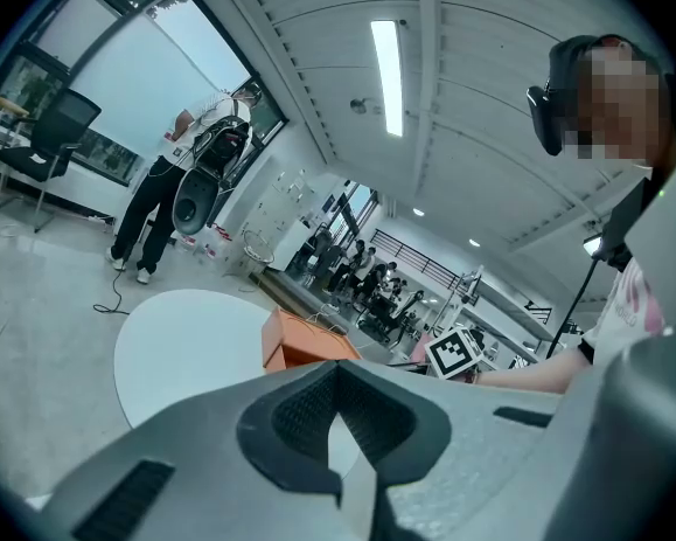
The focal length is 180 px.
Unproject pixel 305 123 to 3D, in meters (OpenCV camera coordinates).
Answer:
(-0.562, -2.615, 2.581)

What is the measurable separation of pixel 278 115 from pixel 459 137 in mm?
2807

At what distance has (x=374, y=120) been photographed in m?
2.085

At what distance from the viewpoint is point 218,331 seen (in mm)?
318

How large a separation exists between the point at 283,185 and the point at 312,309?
200.8 cm

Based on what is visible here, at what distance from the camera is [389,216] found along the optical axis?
258.35 inches

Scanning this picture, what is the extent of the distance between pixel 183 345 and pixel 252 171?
10.032 feet

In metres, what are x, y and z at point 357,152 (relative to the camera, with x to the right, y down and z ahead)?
(0.383, -2.234, 2.987)

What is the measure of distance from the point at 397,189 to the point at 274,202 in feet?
7.350

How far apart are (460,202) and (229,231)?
3.682 metres

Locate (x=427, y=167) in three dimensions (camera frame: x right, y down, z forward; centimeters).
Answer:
(138.4, -158.2, 234.4)

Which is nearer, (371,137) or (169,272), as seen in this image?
(169,272)

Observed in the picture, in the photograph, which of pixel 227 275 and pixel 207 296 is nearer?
pixel 207 296

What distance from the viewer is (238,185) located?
2491 millimetres

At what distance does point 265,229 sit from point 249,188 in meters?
0.688

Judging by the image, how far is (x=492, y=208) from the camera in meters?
2.135

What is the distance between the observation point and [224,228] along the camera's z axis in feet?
7.700

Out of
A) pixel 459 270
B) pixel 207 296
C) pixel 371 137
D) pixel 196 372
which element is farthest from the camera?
pixel 459 270

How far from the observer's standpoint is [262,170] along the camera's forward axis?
2.418 meters

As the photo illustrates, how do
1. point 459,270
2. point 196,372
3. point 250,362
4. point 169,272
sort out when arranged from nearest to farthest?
point 196,372, point 250,362, point 169,272, point 459,270

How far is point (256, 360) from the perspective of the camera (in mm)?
322

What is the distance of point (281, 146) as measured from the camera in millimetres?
2584

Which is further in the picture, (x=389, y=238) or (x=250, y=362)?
(x=389, y=238)
